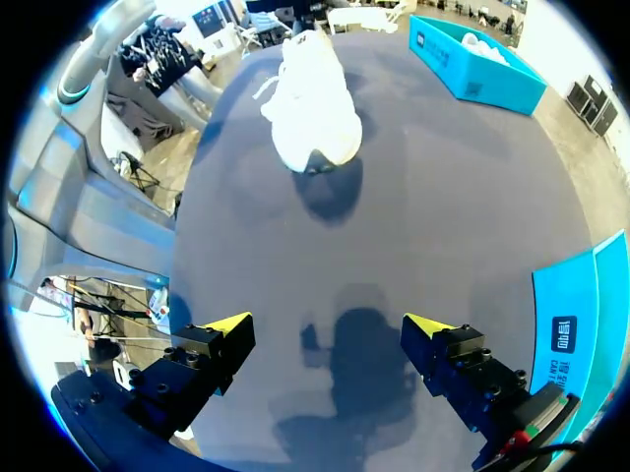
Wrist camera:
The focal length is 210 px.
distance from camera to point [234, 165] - 35.5 cm.
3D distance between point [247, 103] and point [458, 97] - 52.5 cm.
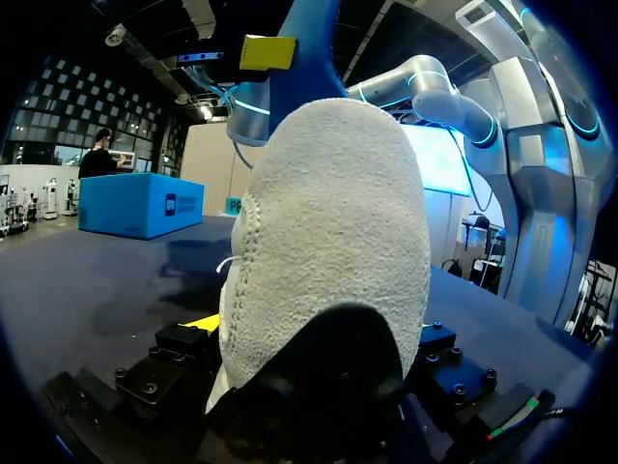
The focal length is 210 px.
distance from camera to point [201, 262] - 27.6 cm.
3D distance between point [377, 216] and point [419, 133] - 210.8 cm.
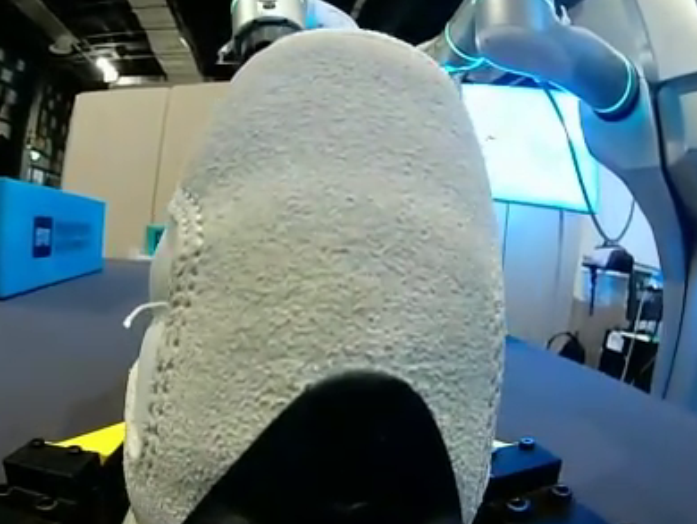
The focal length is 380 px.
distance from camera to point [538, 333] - 246.4 cm.
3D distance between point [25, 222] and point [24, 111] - 631.6 cm.
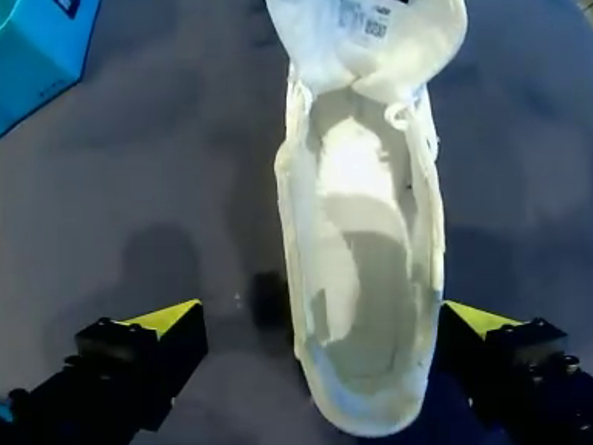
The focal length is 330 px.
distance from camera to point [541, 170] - 21.5 cm.
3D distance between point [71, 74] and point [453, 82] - 42.6 cm.
